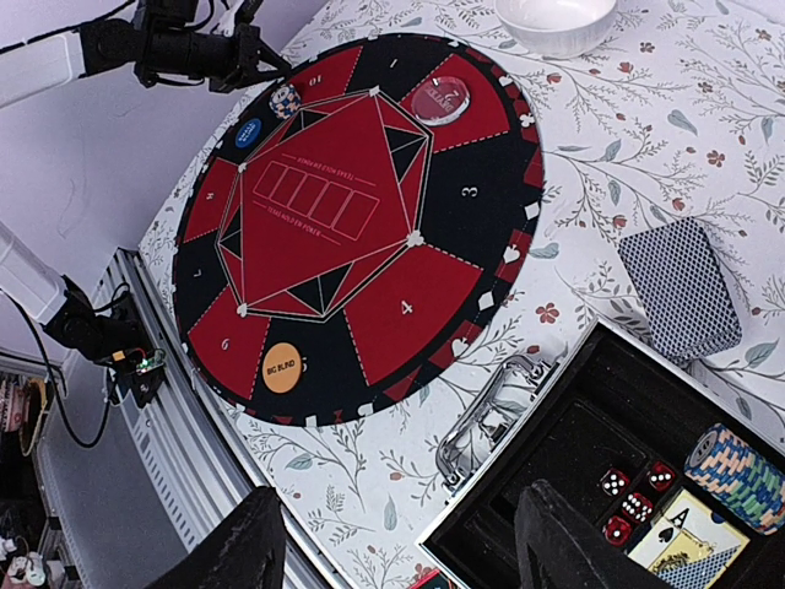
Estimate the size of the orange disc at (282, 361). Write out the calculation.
Real span ≈ 4.9 cm
Opposite edges: (282, 342), (282, 393)
Span in pixels = 393 - 342 = 51 px
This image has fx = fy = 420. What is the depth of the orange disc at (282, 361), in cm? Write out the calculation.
Distance from the camera = focal length × real span / span in pixels = 420 × 4.9 / 51 = 40.4 cm
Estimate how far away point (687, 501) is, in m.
0.192
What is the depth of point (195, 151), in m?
0.638
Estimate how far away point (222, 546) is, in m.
0.064
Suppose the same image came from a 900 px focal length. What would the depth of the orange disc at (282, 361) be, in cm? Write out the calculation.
Distance from the camera = focal length × real span / span in pixels = 900 × 4.9 / 51 = 86.5 cm
